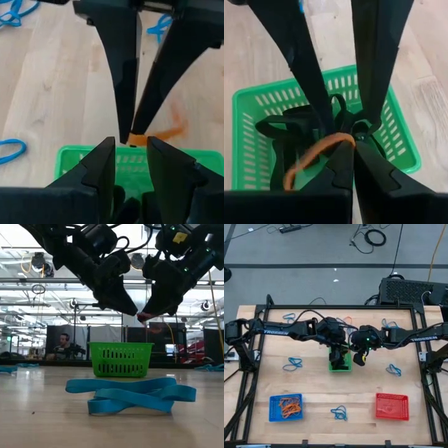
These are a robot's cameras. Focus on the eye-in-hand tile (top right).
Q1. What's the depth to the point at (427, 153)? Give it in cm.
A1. ~21.6 cm

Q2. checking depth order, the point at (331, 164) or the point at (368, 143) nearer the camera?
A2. the point at (331, 164)

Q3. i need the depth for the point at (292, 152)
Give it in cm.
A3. ~21.0 cm

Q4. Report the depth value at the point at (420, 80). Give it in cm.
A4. ~25.6 cm

